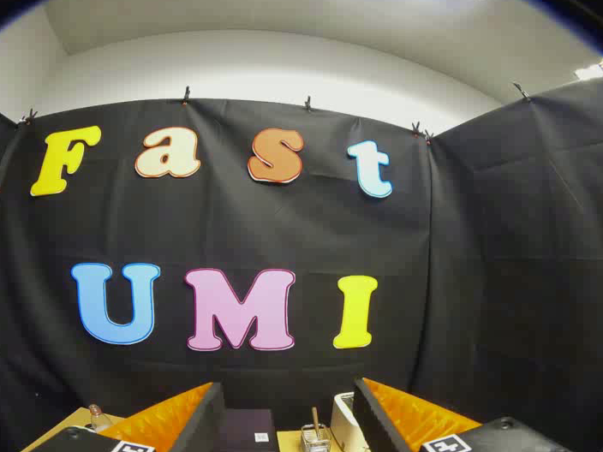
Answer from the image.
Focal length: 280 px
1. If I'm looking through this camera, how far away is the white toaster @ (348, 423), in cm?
61.3 centimetres.
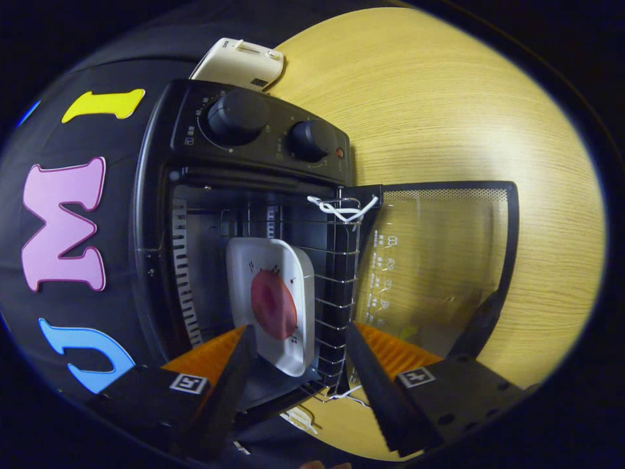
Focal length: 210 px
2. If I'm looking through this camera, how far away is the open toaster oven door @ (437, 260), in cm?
16.2 centimetres.
